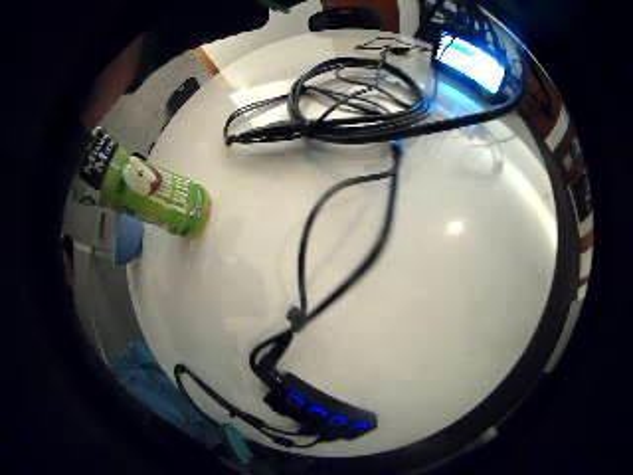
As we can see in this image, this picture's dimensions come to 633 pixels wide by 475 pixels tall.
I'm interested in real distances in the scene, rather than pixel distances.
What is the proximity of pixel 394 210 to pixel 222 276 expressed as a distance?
146 mm

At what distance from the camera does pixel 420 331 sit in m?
0.067

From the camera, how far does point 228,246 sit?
0.118 metres

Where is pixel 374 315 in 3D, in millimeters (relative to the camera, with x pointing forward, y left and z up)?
(78, -32, -52)

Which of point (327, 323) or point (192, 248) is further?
point (192, 248)

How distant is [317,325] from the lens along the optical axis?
0.278ft

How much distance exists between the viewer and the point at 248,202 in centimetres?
12.3

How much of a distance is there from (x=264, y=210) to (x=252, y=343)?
10.8cm

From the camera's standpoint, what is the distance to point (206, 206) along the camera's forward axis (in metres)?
0.129

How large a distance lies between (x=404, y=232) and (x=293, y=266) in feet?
0.246

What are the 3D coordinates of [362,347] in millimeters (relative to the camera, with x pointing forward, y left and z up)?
(74, -26, -73)

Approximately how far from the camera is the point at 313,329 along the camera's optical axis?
0.278ft

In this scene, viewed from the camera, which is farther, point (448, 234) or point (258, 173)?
point (258, 173)

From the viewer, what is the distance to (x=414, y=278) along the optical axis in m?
0.078

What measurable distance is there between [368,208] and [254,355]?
0.447ft

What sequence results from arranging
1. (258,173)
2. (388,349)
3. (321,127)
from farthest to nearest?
(258,173)
(321,127)
(388,349)

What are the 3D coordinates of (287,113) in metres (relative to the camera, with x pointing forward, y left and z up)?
(0.147, 0.040, 0.137)

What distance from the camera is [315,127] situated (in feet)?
0.319

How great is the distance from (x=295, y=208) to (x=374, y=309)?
3.38 inches

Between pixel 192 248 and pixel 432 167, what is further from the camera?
pixel 192 248

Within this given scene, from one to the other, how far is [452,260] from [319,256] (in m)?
0.086

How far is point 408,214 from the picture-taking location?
87mm

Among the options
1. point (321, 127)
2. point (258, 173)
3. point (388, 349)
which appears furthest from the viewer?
point (258, 173)
